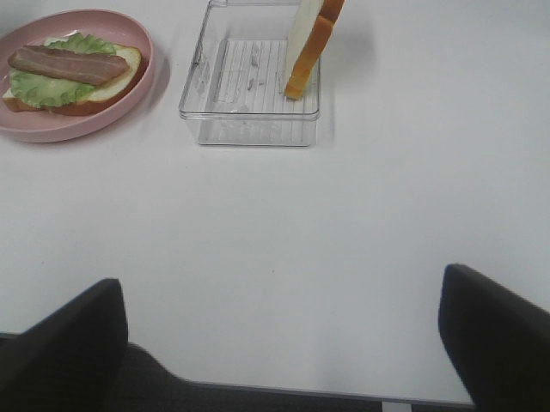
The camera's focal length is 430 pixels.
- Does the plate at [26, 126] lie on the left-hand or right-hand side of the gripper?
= left
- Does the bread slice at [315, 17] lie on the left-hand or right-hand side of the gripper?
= right
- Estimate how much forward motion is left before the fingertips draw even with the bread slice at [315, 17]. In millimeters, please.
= 312
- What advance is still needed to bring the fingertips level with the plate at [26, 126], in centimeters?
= 34.8
